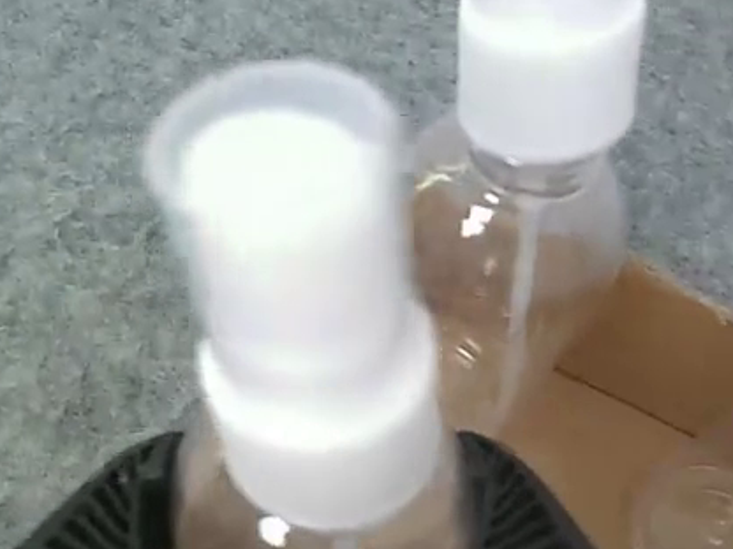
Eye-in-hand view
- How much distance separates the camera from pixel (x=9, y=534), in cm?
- The camera is 23.7 centimetres from pixel (x=9, y=534).
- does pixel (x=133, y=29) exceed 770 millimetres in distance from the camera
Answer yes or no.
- No.
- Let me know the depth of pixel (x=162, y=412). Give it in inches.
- It's about 10.5 inches away.
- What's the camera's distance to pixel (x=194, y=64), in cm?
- It's 36.2 centimetres away.
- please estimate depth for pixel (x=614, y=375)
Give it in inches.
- 10.6 inches.
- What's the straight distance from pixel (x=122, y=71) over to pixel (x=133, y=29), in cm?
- Straight line: 2.8 centimetres.
